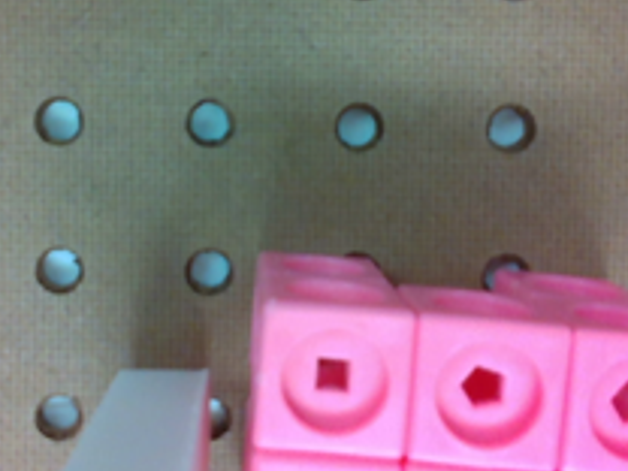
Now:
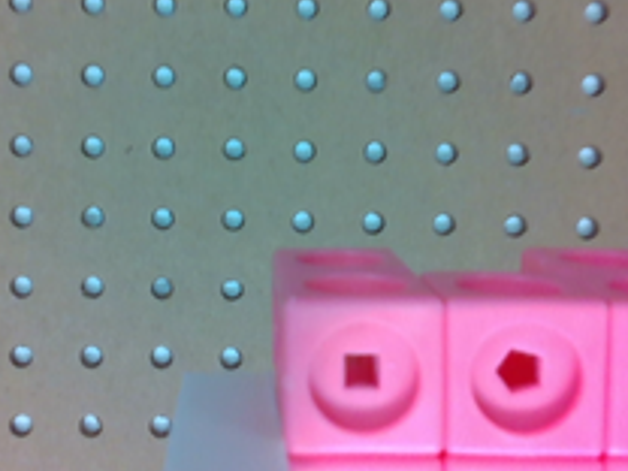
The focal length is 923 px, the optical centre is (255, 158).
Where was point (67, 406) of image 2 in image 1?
out of view
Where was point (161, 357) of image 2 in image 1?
out of view
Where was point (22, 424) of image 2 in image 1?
out of view
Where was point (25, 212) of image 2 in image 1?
out of view
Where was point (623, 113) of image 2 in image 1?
out of view
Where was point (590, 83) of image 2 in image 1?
out of view
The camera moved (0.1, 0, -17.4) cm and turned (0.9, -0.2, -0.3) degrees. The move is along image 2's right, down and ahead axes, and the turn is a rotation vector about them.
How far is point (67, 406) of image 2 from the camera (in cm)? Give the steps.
Match in image 1: out of view, so can't triangulate
Depth by eye ≈ 33.5 cm
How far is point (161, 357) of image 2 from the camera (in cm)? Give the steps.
Match in image 1: out of view, so can't triangulate
Depth by eye ≈ 33.4 cm
